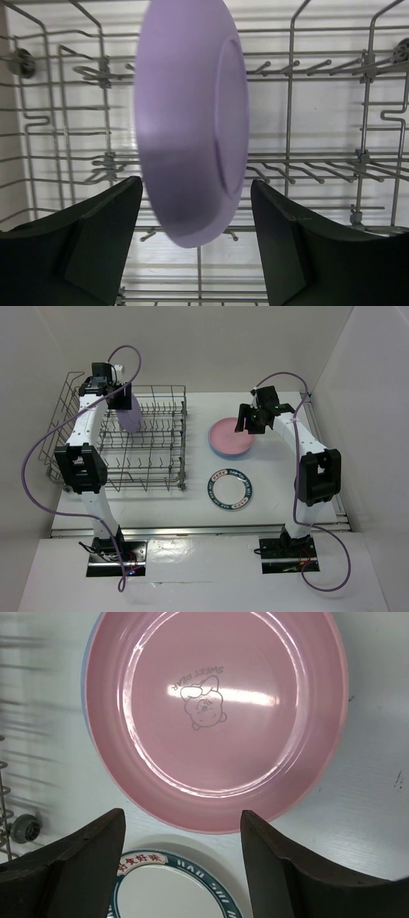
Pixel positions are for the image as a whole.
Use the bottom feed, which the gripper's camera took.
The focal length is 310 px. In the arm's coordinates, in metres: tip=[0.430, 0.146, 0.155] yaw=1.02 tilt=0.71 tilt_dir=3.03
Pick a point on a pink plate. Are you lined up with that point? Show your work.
Pink plate: pixel (217, 702)
Spot straight below the gripper: (234, 769)
Offset right in the picture ≈ -0.015 m
Offset up in the picture ≈ 0.053 m
Picture right, in the arm's axes = (cos(yaw), sin(yaw)) = (cos(1.02), sin(1.02)) = (0.523, 0.852)
Picture up, in the arm's axes = (-sin(yaw), cos(yaw)) = (-0.852, 0.523)
Move = offset right * picture right + offset up * picture up = -0.015 * (0.523, 0.852) + 0.053 * (-0.852, 0.523) = (-0.053, 0.015) m
Target = tip + move = (0.430, 0.146) + (-0.053, 0.015) = (0.377, 0.161) m
Distance to move = sqrt((-0.053)^2 + 0.015^2) = 0.055 m
Lined up (within 0.02 m)? 0.055 >= 0.02, so no
